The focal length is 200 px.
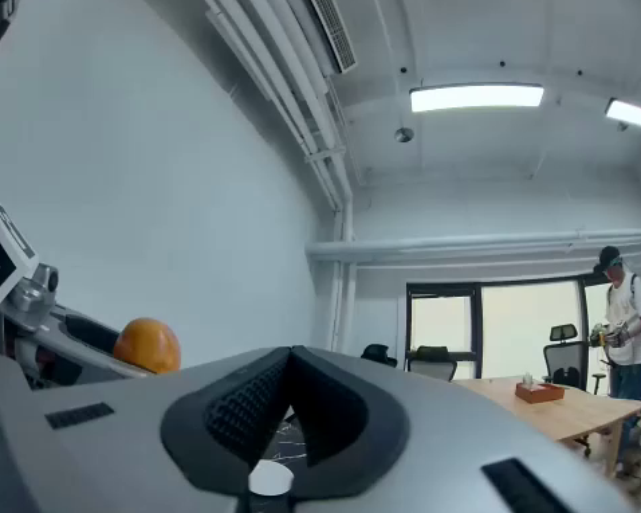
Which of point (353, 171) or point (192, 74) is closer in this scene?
point (192, 74)

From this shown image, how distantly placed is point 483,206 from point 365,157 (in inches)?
63.79

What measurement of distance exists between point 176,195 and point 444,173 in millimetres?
3034

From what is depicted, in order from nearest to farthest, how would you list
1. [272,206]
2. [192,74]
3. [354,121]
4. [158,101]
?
[158,101] → [192,74] → [272,206] → [354,121]

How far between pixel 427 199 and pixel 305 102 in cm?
185.9

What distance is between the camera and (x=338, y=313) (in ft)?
7.528

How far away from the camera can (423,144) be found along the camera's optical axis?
219.9 centimetres

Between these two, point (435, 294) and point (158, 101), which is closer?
point (158, 101)

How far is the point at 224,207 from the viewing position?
122.2cm

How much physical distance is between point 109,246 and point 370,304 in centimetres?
242.7

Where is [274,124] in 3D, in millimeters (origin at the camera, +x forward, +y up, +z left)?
(1788, 1344, 444)

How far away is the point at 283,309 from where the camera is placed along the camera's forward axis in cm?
186.5

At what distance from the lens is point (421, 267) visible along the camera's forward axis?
7.797 ft

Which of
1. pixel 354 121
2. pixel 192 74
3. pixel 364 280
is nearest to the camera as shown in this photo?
pixel 192 74

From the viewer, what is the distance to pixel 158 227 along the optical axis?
0.798 metres

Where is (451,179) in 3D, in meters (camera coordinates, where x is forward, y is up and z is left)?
(2.411, 1.003, -1.768)

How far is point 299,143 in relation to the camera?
1742 millimetres

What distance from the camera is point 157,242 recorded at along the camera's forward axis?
0.791 meters

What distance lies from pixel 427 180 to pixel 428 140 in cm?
55.3

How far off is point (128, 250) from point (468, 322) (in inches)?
123.84

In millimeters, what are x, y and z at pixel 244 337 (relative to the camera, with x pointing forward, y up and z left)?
(1350, -594, 537)

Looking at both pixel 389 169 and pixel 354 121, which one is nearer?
pixel 354 121

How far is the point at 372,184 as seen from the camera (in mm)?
2774
